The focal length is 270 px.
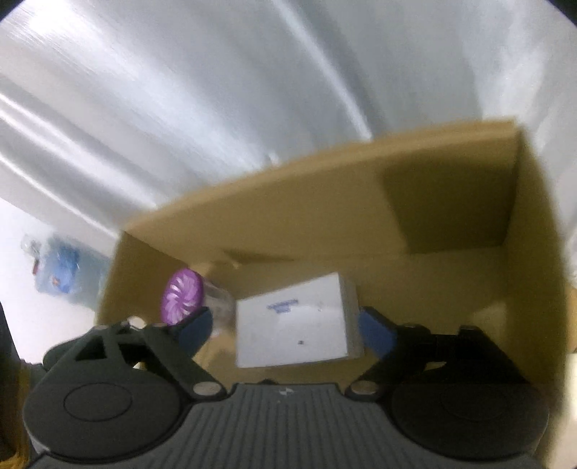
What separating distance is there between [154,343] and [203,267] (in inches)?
10.31

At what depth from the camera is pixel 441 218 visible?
0.132m

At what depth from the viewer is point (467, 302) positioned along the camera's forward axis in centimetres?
14.7

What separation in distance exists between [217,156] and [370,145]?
23.6 cm

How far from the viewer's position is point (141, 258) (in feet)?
1.001

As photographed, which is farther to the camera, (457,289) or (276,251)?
(276,251)

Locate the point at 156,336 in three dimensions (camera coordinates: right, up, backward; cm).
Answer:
(-4.3, -3.0, -7.9)

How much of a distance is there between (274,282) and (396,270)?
0.388 feet

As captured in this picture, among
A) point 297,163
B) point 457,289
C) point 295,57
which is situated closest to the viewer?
point 297,163

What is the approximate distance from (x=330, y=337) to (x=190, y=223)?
0.493ft

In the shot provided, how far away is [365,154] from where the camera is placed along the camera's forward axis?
0.106m

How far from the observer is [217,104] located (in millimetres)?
225

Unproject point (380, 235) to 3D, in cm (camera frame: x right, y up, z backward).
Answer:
(6.4, 0.7, -16.9)

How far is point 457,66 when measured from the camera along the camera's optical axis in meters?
0.118

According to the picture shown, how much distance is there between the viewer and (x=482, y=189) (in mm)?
99

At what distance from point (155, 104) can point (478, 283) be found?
321mm

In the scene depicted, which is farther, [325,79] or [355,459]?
[325,79]

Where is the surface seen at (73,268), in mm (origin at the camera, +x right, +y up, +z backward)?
(-896, -95, -855)

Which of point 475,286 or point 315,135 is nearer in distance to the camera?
point 475,286

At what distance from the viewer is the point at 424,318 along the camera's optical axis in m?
0.163

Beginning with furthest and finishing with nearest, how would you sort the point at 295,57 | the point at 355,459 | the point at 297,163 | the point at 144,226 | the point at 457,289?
the point at 144,226
the point at 295,57
the point at 457,289
the point at 297,163
the point at 355,459

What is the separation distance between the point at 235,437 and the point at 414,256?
180 mm

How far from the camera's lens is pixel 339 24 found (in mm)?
141
